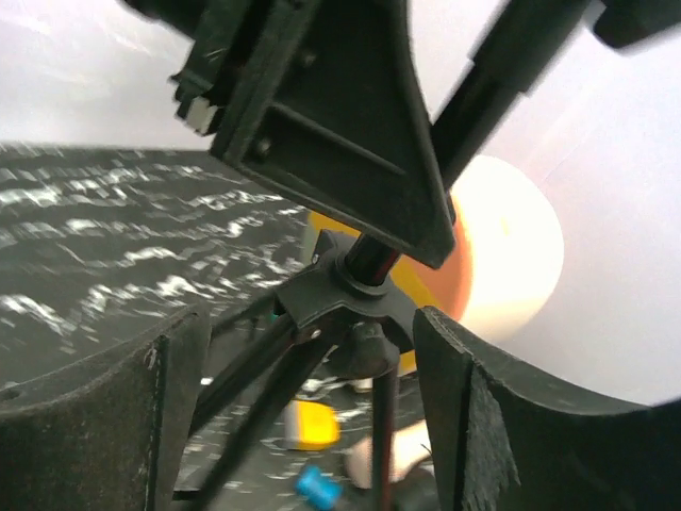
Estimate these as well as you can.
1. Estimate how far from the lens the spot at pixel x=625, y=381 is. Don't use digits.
Fifty-three centimetres.
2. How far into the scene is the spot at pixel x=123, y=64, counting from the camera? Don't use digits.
Fifty-nine centimetres.
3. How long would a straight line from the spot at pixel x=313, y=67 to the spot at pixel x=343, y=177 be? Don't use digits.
Three centimetres.
